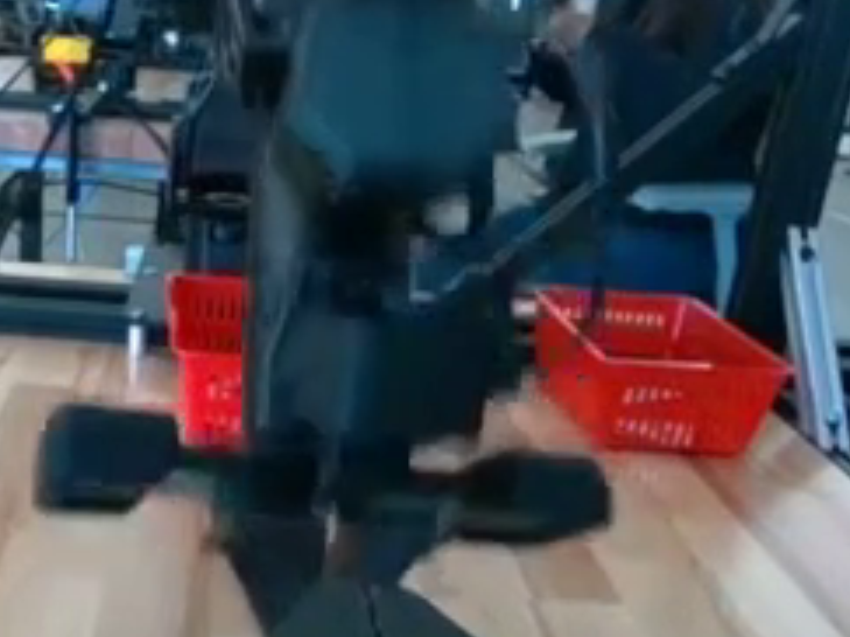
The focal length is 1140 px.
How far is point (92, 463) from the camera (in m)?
0.339
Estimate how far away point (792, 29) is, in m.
0.711
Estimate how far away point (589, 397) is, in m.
0.653
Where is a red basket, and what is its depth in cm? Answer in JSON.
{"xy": [662, 379], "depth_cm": 63.0}
